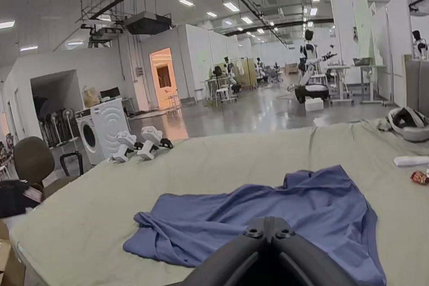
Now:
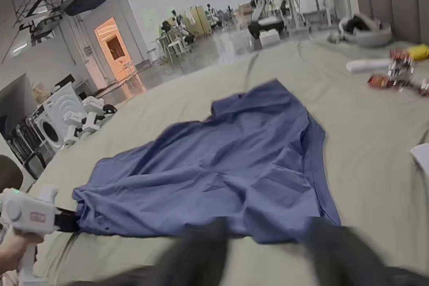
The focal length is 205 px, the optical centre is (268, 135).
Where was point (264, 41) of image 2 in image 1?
[309, 107]
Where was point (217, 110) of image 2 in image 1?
[289, 183]
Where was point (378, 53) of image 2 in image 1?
[420, 149]
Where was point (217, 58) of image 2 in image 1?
[259, 114]
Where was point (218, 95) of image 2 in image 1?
[288, 168]
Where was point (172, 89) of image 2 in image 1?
[234, 145]
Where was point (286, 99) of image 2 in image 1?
[348, 185]
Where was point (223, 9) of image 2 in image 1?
[271, 66]
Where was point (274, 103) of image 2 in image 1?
[338, 187]
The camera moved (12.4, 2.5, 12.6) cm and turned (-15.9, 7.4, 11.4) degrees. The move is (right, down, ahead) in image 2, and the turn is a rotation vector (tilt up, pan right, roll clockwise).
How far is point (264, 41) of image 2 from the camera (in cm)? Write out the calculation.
In image 1: (309, 107)
Lens distortion: too large to triangulate
Depth by eye ≈ 326.9 cm
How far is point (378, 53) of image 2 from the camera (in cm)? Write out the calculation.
In image 1: (420, 149)
Lens distortion: too large to triangulate
Depth by eye ≈ 60.8 cm
